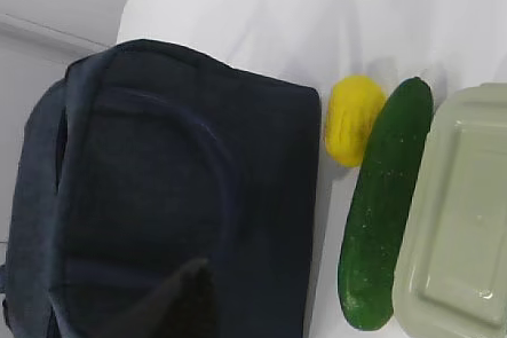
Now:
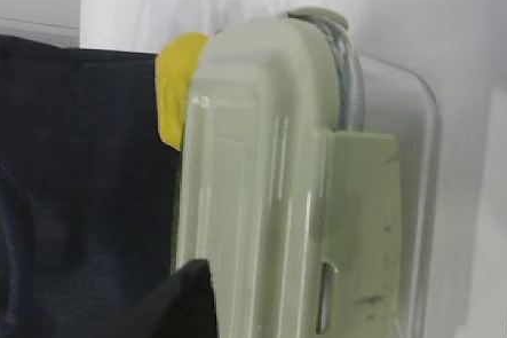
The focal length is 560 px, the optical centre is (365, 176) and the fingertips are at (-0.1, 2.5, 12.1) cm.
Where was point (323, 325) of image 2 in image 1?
out of view
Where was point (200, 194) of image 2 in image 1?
[450, 186]
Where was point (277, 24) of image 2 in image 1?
out of view
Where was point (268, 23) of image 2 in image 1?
out of view
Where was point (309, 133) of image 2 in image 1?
out of view
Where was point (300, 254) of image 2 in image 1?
out of view
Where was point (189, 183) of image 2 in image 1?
[438, 179]
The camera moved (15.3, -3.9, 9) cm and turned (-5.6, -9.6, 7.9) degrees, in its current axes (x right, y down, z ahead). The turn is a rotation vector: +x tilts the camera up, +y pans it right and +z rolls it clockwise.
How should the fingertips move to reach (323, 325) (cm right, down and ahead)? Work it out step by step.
In image 1: out of view, so can't triangulate
Depth: about 14.4 cm
Right of the camera = (x - centre x) * depth / focal length = (323 - 365) * 14.4 / 560 = -1.1 cm
Down from the camera = (y - centre y) * depth / focal length = (325 - 176) * 14.4 / 560 = 3.8 cm
Offset = (right, down, depth) - fingertips = (-1.1, 3.8, 14.4) - (-0.1, 2.5, 12.1) = (-1.0, 1.3, 2.3) cm
Would closing now pinch that exact spot? no
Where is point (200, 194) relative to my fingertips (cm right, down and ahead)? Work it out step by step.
In image 1: (450, 186)
Lens distortion: small
Without the rotation = (450, 186) rotated by (5.6, 9.6, -7.9) degrees = (547, 111)
Disparity in x = 547 - 200 = 347 px
Pixels from centre = 547 - 365 = 182 px
Depth = (focal length * move right - pixels from centre * move ahead) / disparity = (560 * 15.3 - 182 * 9) / 347 = (8568 - 1638) / 347 = 6930 / 347 = 20.0 cm
Right of the camera = (x - centre x) * depth / focal length = (200 - 365) * 20.0 / 560 = -5.9 cm
Down from the camera = (y - centre y) * depth / focal length = (194 - 176) * 20.0 / 560 = 0.6 cm
Offset = (right, down, depth) - fingertips = (-5.9, 0.6, 20.0) - (-0.1, 2.5, 12.1) = (-5.8, -1.9, 7.9) cm
Would closing now pinch that exact spot? no
